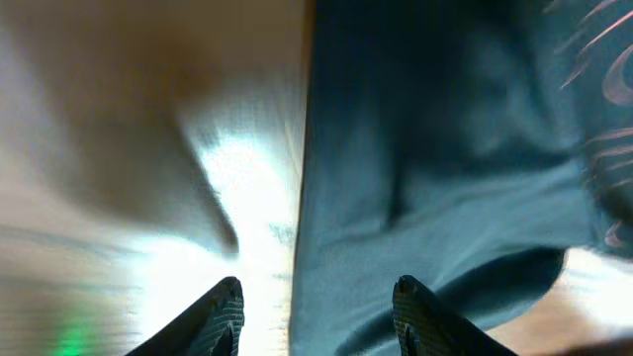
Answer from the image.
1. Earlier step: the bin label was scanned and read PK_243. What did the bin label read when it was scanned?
PK_243
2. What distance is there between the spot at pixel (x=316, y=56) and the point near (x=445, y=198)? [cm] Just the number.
7.3
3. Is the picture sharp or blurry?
Blurry
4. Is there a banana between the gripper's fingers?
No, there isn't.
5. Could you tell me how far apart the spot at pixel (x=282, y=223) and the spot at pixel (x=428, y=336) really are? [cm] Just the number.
5.1
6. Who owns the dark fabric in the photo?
The photo can't tell me who owns the fabric.
